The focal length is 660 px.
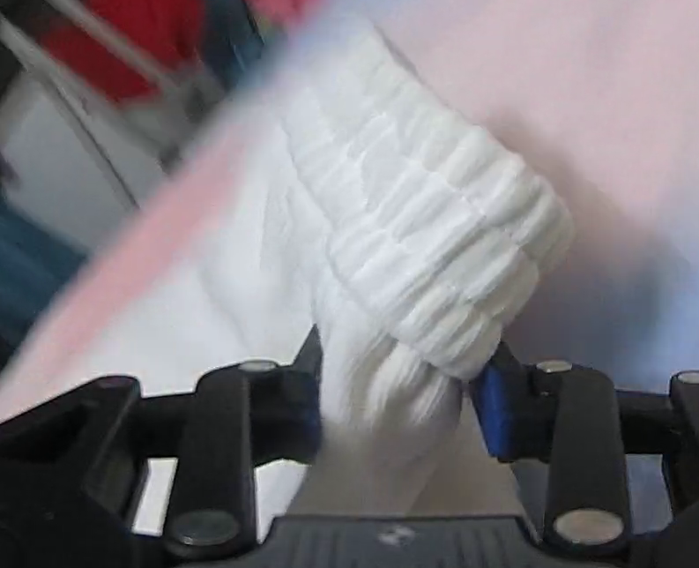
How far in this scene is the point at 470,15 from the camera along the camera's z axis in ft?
1.090

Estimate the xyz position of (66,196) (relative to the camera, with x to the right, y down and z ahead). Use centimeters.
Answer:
(-83.2, -23.4, 178.8)

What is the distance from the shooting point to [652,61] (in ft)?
0.704

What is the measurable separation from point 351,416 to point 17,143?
187.5 centimetres

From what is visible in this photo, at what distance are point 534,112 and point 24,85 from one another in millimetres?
1744

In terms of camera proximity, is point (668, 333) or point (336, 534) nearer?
point (336, 534)

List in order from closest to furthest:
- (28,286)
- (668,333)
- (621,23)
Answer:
(668,333)
(621,23)
(28,286)

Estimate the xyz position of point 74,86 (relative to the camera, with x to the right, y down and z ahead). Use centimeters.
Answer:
(-48.5, -32.7, 103.5)

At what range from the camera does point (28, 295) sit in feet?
6.064

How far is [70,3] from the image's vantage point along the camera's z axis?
43.69 inches

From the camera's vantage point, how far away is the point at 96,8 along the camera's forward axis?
3.726ft

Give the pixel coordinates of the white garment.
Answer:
[415, 210]

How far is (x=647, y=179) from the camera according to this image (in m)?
0.194

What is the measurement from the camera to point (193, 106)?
1.289m

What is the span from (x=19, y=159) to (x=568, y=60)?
1815 mm

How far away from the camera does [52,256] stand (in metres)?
1.827

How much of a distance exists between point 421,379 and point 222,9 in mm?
1330
